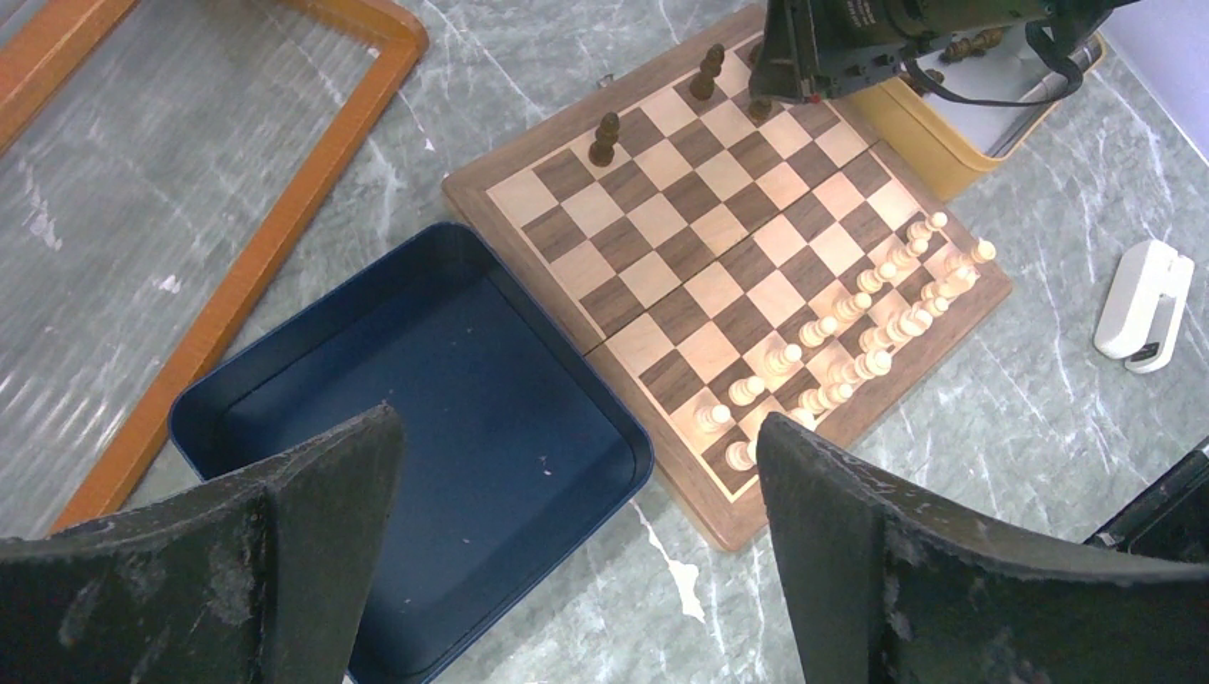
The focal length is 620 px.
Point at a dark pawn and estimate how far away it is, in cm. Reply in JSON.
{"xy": [610, 124], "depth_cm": 37.3}
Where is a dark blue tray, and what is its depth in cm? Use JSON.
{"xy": [425, 338], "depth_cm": 38.0}
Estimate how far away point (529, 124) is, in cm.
43.6
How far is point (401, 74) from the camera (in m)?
0.41
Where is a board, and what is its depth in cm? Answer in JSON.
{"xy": [690, 248], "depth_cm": 40.1}
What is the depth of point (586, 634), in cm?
35.2
